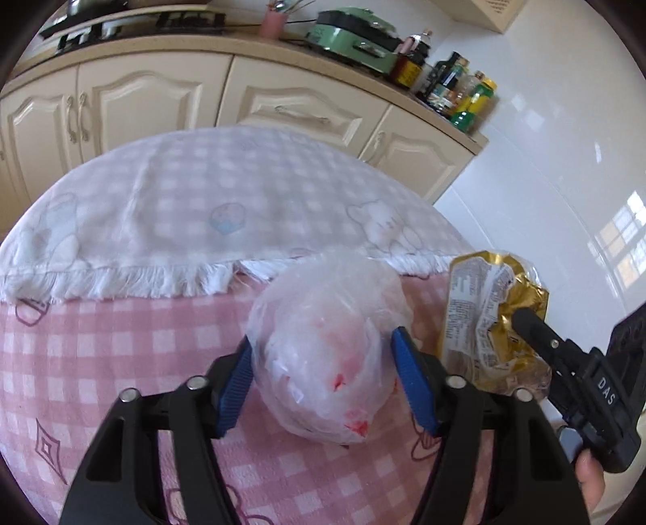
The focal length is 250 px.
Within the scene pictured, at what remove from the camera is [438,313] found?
0.192 meters

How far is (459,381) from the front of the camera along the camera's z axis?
0.072 meters

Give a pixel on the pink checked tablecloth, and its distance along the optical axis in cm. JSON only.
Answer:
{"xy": [120, 343], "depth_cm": 8.8}

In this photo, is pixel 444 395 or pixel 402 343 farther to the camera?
pixel 402 343

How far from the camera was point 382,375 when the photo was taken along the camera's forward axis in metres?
0.108

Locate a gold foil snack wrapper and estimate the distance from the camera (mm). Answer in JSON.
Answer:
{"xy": [484, 306], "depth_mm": 148}

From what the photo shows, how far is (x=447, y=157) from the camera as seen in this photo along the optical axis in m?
0.711

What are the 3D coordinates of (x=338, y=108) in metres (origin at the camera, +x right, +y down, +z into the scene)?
(0.031, -0.398, 0.518)

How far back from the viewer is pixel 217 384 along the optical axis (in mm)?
74

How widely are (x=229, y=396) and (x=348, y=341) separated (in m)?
0.054

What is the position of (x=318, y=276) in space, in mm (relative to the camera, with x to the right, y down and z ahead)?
(-3, 3, 123)

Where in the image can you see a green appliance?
[351,40]

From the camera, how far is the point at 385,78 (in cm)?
69.5

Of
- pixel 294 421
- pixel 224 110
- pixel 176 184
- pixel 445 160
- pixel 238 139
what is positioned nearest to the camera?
pixel 294 421

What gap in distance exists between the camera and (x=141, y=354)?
0.091 m

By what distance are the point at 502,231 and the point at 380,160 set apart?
45.3cm

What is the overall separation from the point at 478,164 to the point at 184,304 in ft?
3.083

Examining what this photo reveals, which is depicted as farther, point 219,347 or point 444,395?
point 219,347

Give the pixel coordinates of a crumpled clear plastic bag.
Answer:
[323,355]

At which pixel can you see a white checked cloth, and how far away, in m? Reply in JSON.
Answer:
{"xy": [226, 201], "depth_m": 0.166}

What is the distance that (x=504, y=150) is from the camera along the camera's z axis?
60.0cm

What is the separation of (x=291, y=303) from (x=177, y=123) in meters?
0.592
